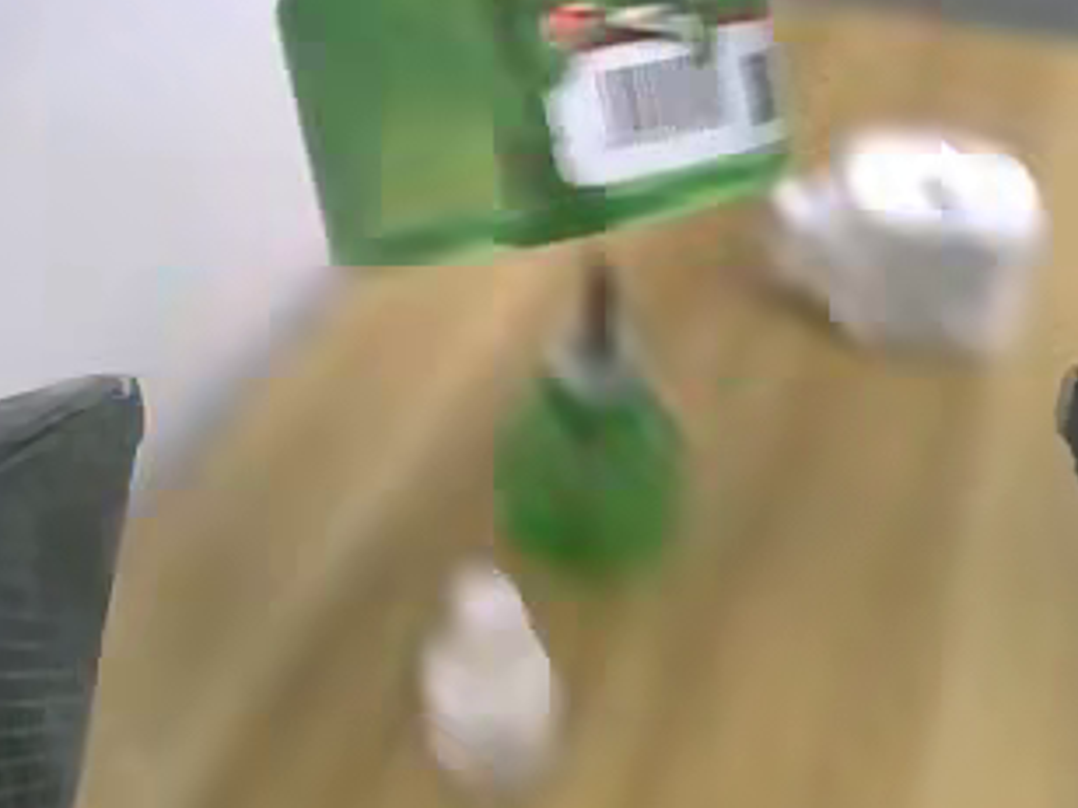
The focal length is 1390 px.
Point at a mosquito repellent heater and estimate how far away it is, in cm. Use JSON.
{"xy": [911, 232], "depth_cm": 37.7}
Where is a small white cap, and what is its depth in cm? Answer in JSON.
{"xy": [488, 683], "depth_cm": 28.6}
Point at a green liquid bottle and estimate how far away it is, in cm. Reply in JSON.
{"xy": [530, 61], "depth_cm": 10.2}
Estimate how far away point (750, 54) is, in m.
0.107
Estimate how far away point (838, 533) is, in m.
0.327
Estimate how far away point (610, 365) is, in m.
0.319
